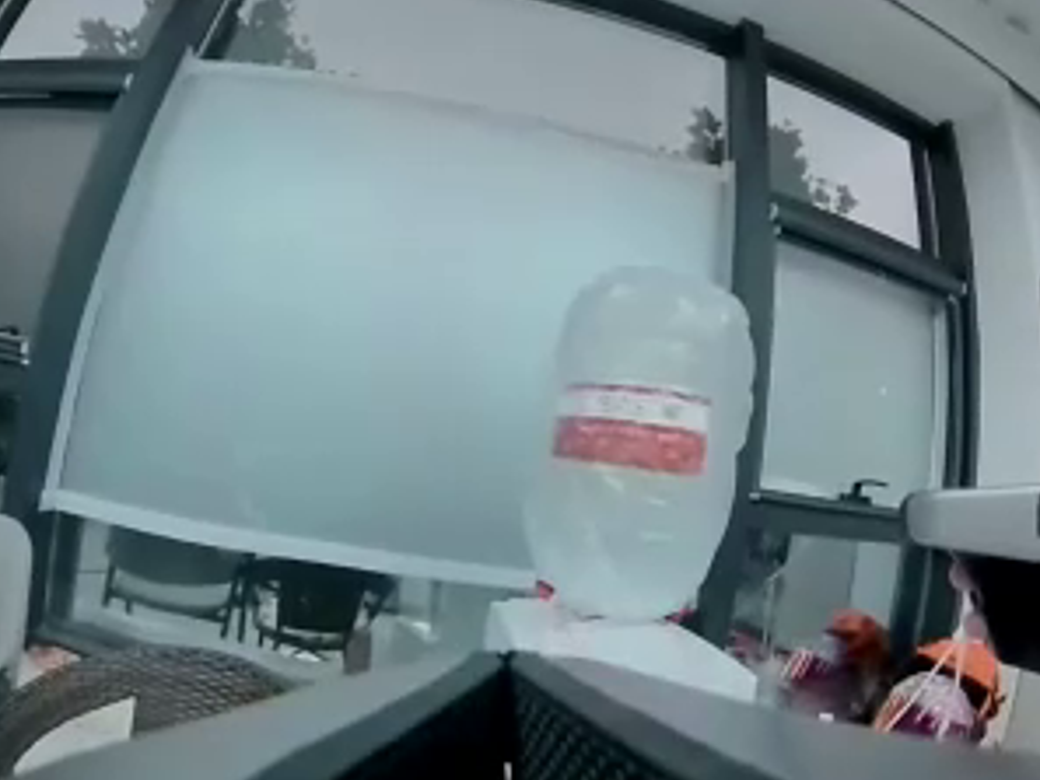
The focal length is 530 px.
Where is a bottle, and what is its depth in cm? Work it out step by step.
Position in the image: (628, 508)
Edge pixels: (606, 615), (676, 273)
Size in the image = √((676 - 606)² + (615 - 273)²) = 349 px
Physical size ≈ 43.1 cm
Depth = focal length × physical size / size in the image = 530 × 43.1 / 349 = 65.5 cm
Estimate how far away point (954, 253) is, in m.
1.462
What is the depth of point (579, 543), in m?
0.612
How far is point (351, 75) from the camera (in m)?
1.312
